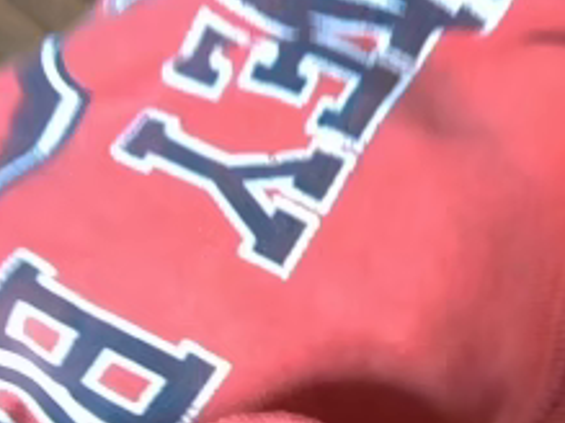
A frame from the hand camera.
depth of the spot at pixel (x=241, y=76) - 18.1 cm
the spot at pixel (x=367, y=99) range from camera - 17.3 cm
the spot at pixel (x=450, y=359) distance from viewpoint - 15.0 cm
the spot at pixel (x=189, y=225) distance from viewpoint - 17.1 cm
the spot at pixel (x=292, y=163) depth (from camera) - 17.1 cm
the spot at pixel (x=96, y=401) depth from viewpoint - 16.6 cm
